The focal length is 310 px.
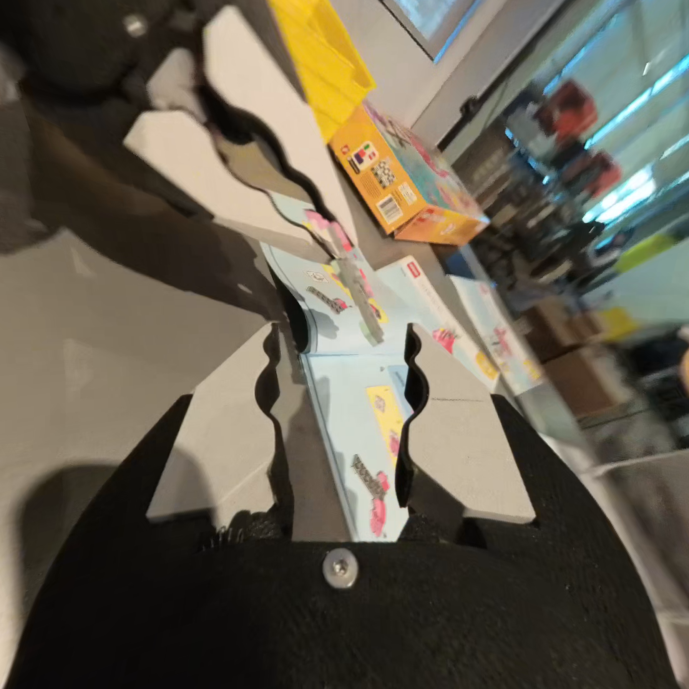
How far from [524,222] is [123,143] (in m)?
4.674

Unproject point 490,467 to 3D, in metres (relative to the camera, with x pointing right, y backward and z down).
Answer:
(0.033, -0.070, 0.028)

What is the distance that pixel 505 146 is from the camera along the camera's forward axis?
3159 millimetres

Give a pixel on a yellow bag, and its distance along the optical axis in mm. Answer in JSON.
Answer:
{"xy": [322, 65], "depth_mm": 307}

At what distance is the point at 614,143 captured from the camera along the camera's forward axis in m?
4.465

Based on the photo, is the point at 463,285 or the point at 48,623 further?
the point at 463,285

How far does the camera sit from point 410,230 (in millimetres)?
418

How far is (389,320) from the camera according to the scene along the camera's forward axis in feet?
0.877

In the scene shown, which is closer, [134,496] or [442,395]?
[134,496]

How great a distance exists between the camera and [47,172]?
17.9cm

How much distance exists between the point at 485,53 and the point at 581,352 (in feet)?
8.583

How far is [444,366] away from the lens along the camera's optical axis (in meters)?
0.104

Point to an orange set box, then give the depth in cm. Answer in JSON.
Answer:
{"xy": [404, 185], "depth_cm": 38.8}

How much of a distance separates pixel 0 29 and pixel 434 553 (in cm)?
19.6

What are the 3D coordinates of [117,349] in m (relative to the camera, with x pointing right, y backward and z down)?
(-0.113, -0.155, 0.003)

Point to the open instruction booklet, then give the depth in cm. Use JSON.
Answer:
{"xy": [332, 389], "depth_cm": 22.3}

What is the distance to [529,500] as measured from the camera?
6.3cm

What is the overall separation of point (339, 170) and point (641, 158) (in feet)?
22.394

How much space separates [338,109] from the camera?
0.349 meters

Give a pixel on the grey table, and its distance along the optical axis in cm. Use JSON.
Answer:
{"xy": [94, 344], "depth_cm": 14.9}

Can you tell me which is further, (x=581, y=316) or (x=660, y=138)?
(x=660, y=138)

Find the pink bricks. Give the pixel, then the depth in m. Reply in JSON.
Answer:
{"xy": [325, 227], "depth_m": 0.153}
